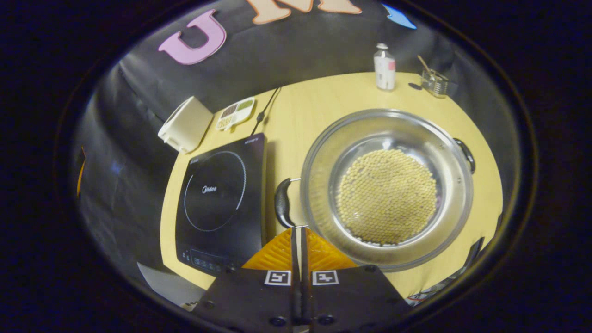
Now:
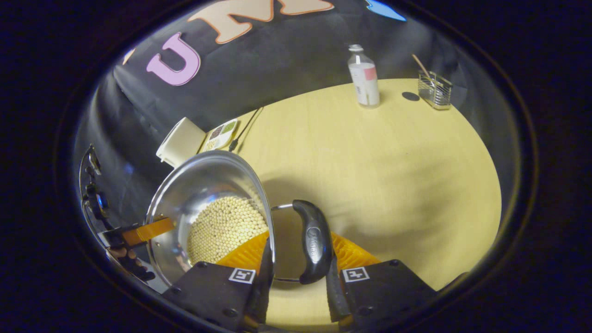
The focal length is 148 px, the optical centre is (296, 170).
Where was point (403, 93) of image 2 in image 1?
[409, 83]
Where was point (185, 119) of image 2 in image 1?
[192, 98]
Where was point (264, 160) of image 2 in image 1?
[302, 129]
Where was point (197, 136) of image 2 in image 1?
[204, 116]
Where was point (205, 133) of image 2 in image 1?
[213, 113]
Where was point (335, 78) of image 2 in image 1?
[352, 67]
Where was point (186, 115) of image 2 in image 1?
[193, 94]
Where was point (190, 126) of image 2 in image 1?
[197, 105]
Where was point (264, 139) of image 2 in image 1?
[295, 112]
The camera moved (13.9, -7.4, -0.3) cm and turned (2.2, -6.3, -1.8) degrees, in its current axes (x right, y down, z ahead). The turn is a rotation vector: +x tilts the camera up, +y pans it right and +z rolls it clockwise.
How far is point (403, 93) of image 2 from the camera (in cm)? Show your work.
Same point in image 1: (409, 83)
Lens distortion: too large to triangulate
Depth by eye: about 29.6 cm
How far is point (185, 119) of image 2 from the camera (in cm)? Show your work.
Same point in image 1: (192, 98)
Lens distortion: too large to triangulate
Depth by eye: about 49.5 cm
